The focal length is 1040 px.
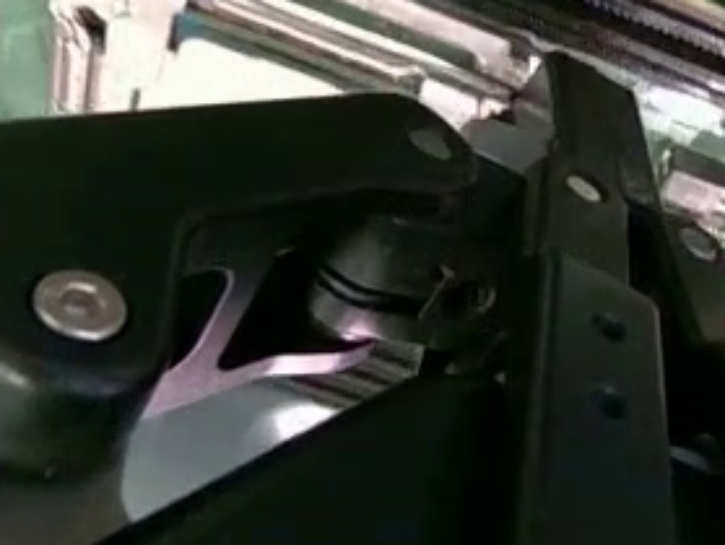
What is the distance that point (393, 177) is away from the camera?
103mm

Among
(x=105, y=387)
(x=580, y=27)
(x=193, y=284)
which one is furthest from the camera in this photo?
(x=580, y=27)

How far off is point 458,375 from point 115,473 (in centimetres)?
2.8

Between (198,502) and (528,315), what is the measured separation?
33 millimetres

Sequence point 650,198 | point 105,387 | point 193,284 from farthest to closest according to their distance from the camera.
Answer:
point 650,198 > point 193,284 > point 105,387

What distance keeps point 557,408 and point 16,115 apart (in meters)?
0.156

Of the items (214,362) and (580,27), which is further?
(580,27)

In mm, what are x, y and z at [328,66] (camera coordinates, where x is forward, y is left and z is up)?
(169, 5, 34)

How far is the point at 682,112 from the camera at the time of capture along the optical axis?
0.540 feet

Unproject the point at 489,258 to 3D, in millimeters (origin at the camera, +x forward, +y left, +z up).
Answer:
(111, -14, 2)

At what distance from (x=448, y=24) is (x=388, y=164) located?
0.064 metres

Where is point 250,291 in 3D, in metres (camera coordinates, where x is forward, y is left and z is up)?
(0.101, 0.010, -0.002)

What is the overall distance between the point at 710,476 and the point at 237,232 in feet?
0.153

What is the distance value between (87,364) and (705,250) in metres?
0.075

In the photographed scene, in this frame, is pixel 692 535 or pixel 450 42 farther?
pixel 450 42

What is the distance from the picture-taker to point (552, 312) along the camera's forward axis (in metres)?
0.087

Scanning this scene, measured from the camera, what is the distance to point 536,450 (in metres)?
0.073

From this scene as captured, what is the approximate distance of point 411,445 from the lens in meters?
0.079

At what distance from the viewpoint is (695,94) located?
0.155 meters

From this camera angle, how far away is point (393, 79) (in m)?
0.168

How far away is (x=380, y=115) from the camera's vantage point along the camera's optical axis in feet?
0.361

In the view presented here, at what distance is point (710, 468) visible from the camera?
0.090 m

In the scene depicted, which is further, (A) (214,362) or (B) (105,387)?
(A) (214,362)
